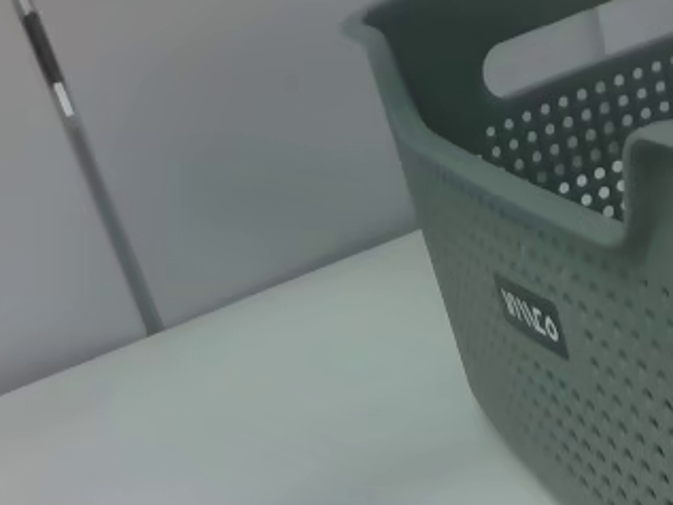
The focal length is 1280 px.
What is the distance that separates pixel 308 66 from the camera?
0.85m

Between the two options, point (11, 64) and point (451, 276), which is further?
point (11, 64)

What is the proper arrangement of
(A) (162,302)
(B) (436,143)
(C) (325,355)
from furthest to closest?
(A) (162,302) → (C) (325,355) → (B) (436,143)

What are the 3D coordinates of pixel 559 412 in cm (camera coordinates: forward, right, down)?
(48.3, 8.5, 6.1)

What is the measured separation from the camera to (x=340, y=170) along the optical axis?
2.899ft

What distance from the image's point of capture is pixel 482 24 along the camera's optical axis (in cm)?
61.8

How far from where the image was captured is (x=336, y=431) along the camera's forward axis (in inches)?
26.12

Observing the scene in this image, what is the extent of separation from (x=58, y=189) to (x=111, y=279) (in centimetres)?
6.9

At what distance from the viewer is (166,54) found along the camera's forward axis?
825 mm

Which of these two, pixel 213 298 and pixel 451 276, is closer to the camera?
pixel 451 276

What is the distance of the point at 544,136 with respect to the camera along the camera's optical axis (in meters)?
0.64

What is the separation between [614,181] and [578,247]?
26.9 centimetres

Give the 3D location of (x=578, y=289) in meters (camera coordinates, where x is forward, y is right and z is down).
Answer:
(0.415, 0.079, 0.012)

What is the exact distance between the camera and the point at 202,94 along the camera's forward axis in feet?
2.76

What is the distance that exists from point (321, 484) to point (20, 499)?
7.23 inches

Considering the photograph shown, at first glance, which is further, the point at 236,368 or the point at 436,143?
the point at 236,368

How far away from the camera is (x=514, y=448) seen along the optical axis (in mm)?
574

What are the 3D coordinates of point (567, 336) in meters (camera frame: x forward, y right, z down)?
(0.440, 0.080, 0.029)

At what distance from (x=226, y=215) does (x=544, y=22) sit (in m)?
0.31

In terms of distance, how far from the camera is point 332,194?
0.89m

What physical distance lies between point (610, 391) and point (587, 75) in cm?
25.8

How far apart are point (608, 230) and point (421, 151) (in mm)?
144

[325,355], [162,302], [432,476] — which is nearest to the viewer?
[432,476]
